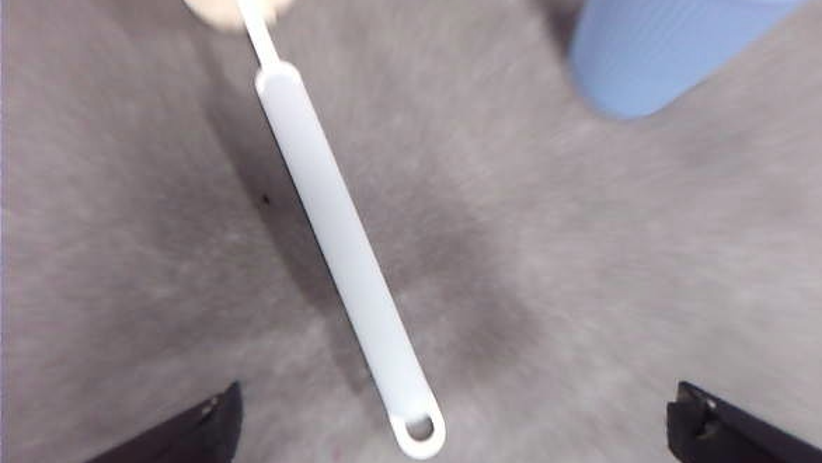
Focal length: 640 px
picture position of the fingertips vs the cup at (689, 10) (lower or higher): Lower.
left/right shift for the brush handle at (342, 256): Left by 5 cm.
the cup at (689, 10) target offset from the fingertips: Right by 8 cm, up by 8 cm, forward by 14 cm.
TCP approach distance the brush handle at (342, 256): 12 cm.
